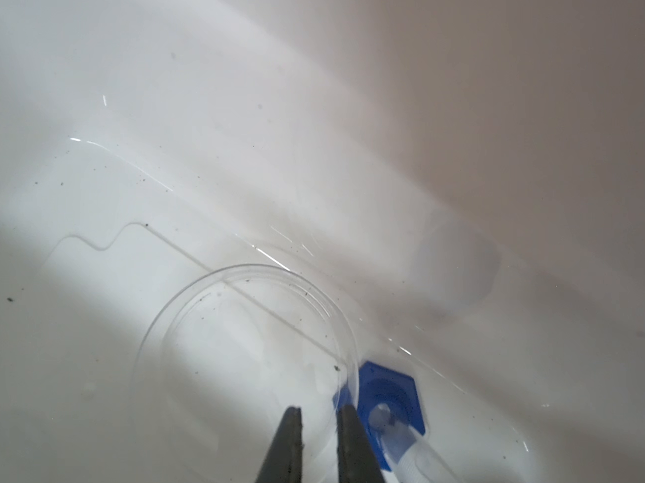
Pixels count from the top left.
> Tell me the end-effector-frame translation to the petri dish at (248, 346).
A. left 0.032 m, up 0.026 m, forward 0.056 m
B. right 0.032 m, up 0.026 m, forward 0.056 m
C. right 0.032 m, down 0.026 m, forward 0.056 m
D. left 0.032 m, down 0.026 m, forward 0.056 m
D
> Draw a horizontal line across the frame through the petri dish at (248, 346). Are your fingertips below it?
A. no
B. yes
B
